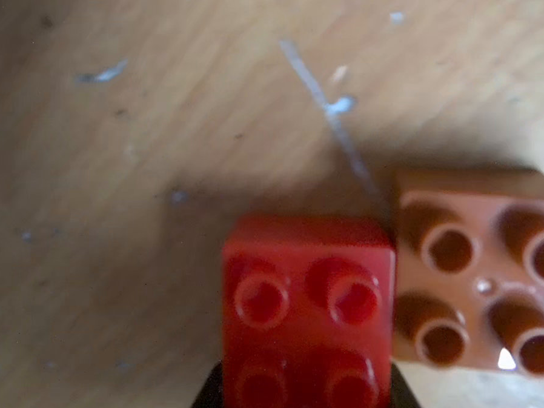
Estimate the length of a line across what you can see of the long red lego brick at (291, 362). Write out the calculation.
Physical size ≈ 3.1 cm
Edges: (223, 362), (390, 362)
Size in the image = 390 - 223 = 167 px
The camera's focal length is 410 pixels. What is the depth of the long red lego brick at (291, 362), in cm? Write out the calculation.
Depth = focal length * physical size / size in the image = 410 * 3.1 / 167 = 7.6 cm
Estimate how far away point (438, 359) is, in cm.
7.8
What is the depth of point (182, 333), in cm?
10.3
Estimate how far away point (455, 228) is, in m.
0.075
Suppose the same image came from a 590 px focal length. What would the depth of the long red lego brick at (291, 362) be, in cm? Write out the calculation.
Depth = focal length * physical size / size in the image = 590 * 3.1 / 167 = 11.0 cm
